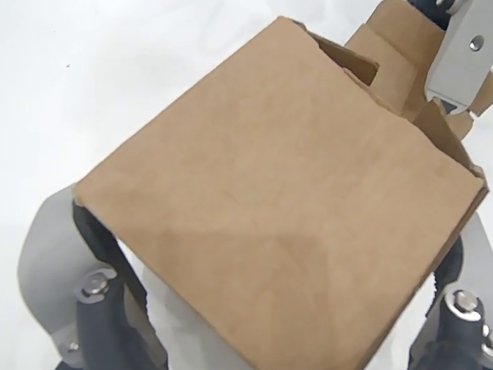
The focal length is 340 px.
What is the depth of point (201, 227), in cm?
8.2
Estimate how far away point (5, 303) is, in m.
0.13
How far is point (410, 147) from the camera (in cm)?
10.0
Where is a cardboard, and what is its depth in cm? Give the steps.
Location: (296, 204)
Opposite edges: (212, 72), (427, 275)
Size in the image = √((427 - 212)² + (275 - 72)²) = 296 px
Actual size ≈ 8.5 cm
Distance from the camera = focal length × actual size / size in the image = 340 × 8.5 / 296 = 9.8 cm
